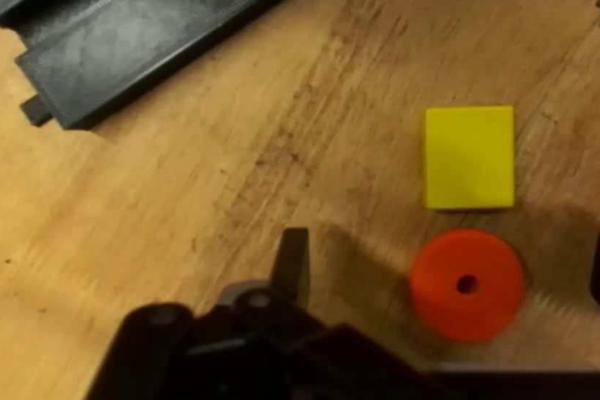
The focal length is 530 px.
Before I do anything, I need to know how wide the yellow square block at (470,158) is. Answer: I'd say 1.1 in.
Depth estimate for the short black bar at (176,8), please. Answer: Looks like 6.2 in.
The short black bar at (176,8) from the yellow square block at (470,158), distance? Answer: About 3.9 in apart.
